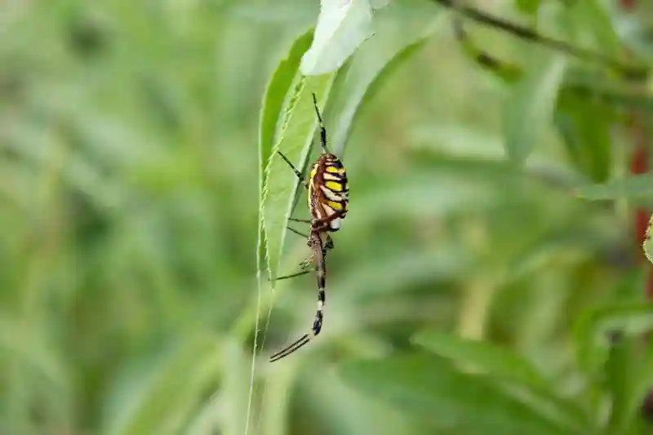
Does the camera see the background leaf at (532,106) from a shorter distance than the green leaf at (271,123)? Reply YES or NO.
NO.
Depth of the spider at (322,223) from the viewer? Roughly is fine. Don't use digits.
Twenty-three centimetres.
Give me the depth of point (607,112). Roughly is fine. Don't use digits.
Twenty-five centimetres.
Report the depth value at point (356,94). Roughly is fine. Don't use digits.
Twenty centimetres.
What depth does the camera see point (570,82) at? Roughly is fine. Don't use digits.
Twenty-five centimetres.
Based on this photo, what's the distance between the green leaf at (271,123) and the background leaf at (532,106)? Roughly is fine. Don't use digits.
Seven centimetres.
